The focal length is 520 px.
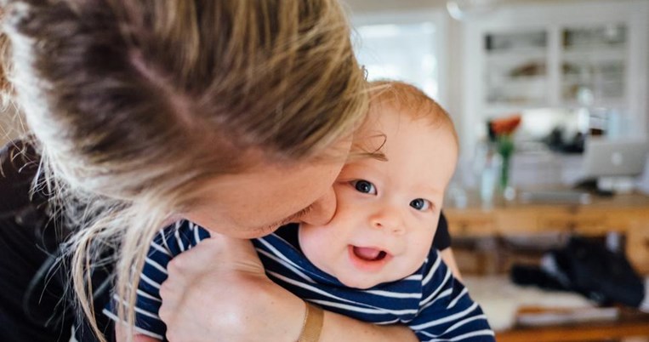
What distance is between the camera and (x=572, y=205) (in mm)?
2387

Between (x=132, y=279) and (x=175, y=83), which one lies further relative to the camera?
(x=132, y=279)

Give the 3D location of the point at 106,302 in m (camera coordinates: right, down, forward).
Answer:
(-0.37, 0.22, 0.89)

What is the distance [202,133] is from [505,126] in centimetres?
251

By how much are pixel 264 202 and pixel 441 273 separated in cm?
46

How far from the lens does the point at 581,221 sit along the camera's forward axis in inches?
90.9

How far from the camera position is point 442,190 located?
79cm

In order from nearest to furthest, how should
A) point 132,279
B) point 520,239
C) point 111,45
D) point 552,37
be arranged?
point 111,45 < point 132,279 < point 520,239 < point 552,37

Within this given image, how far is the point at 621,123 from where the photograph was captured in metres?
5.34

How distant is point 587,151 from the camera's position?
9.75ft

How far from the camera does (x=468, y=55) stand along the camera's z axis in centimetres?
530

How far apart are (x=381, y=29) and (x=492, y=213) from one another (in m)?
3.75

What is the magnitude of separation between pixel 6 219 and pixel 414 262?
0.66 meters

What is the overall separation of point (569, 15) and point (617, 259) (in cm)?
390

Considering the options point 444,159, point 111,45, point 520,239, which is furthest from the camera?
point 520,239

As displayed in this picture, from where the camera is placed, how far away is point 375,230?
703mm

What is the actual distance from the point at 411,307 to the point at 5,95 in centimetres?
61

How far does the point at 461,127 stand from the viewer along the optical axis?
5.39 m

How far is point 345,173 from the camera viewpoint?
0.73 m

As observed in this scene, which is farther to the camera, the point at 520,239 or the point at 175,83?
the point at 520,239

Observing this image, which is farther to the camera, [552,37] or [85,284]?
[552,37]

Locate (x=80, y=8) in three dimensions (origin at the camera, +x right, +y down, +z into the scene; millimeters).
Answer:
(-189, -125, 406)

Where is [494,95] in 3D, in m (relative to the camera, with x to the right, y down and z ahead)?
(1.76, -0.78, 5.41)
